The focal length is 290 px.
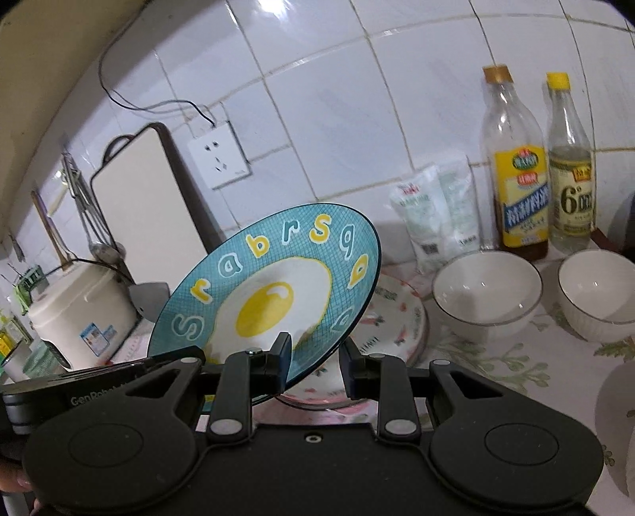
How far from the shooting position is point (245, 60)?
1.066ft

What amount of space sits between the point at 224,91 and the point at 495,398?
1.506 feet

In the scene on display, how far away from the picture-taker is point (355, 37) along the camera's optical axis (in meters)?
0.279

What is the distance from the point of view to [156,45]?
0.318m

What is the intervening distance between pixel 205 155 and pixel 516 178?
44.3 cm

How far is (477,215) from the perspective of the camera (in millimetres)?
350

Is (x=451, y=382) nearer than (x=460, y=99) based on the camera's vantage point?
Yes

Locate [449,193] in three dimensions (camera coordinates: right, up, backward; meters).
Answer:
(0.177, 0.107, -0.345)

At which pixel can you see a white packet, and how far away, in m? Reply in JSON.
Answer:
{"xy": [436, 214], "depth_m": 0.356}

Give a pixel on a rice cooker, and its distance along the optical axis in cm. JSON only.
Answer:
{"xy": [79, 310], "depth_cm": 48.4}

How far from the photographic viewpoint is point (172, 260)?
0.525 meters

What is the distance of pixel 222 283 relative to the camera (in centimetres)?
24.6

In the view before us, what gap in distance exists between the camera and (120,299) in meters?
0.601

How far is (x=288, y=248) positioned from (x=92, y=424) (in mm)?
202

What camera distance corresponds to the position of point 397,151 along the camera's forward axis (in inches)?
14.18

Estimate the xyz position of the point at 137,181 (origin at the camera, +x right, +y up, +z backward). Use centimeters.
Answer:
(-32.6, 17.4, -46.0)

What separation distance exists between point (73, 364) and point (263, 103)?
651 mm

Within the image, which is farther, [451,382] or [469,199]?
[469,199]
